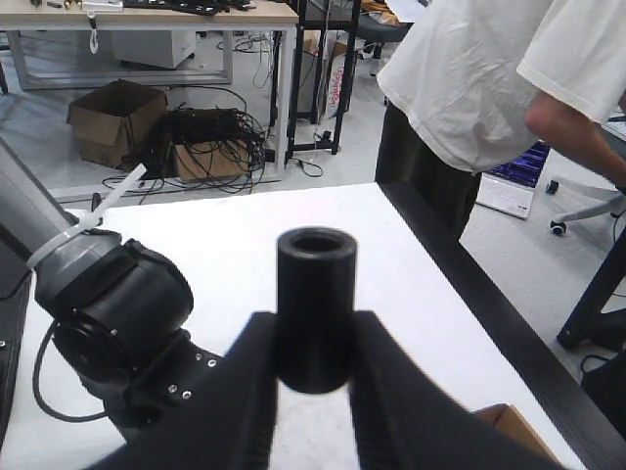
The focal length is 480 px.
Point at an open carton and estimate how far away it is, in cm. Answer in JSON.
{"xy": [112, 117], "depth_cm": 198.2}
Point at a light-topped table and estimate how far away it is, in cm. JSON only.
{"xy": [148, 15], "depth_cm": 160.6}
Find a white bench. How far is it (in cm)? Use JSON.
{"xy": [226, 225], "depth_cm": 79.8}
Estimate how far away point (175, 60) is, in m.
3.018
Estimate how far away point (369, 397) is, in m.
0.092
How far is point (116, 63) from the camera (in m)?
3.050
